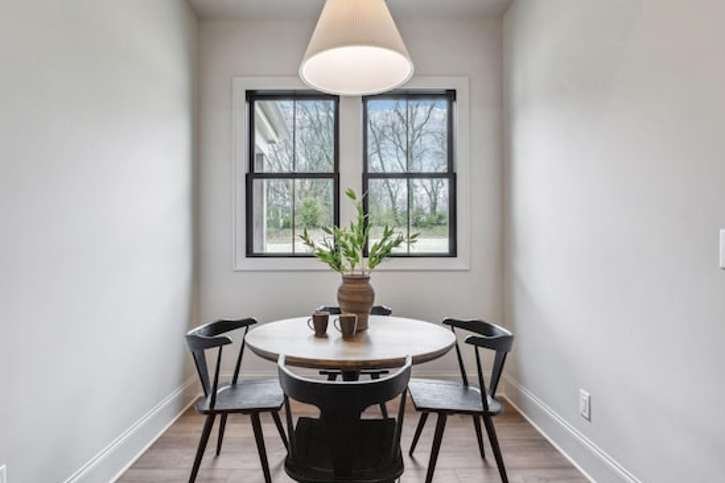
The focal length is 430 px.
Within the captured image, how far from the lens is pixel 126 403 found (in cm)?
215

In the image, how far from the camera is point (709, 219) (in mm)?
1428

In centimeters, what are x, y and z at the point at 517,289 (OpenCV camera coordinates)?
(106, 33, 301)

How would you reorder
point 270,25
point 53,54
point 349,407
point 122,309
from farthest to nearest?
1. point 270,25
2. point 122,309
3. point 53,54
4. point 349,407

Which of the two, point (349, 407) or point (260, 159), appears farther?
point (260, 159)

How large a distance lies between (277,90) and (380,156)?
0.92m

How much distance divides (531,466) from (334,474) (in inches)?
53.5

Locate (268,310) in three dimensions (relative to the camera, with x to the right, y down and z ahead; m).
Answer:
(-0.70, 0.52, 3.20)

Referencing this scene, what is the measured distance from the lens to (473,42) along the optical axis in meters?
3.30

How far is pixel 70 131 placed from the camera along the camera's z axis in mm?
1742

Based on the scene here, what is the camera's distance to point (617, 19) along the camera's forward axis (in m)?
1.92

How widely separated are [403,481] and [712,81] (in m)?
1.99

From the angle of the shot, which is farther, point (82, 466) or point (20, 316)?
point (82, 466)

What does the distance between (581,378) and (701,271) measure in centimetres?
92

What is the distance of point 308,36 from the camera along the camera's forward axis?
3.26 m

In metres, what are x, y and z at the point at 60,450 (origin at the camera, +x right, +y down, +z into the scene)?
(-1.19, 0.82, 1.65)

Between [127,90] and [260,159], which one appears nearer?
[127,90]

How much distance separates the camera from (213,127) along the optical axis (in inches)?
127

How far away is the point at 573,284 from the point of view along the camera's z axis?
2268 mm

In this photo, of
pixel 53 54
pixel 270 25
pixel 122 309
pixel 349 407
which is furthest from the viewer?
pixel 270 25

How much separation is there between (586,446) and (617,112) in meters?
1.56

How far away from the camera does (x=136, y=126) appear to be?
90.5 inches

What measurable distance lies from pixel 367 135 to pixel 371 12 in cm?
162
